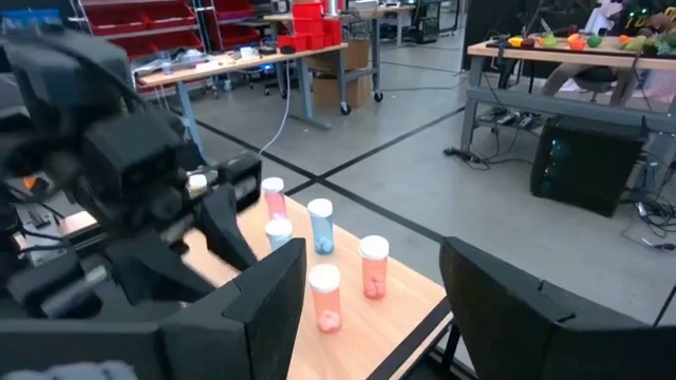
Point 312,74 appears at a camera distance of 3.76 m.
Of the two, point 397,112 and point 599,208, the farther is point 397,112.
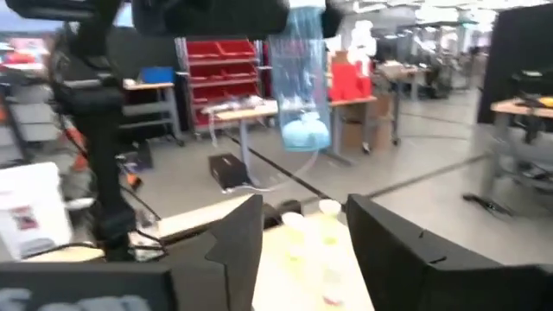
Point 225,136 appears at a camera distance of 4.45 m.
Of the two, point 261,104 and point 157,257, the farther is point 261,104.
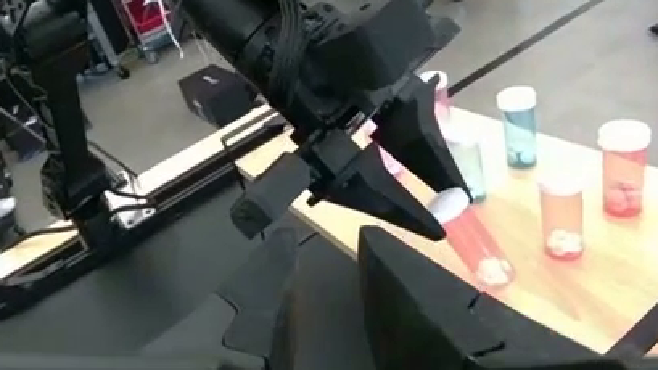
Point 226,94 appears at a camera distance of 2.88 m.
Of the two, point 110,256 and point 285,155, the farther is point 110,256.
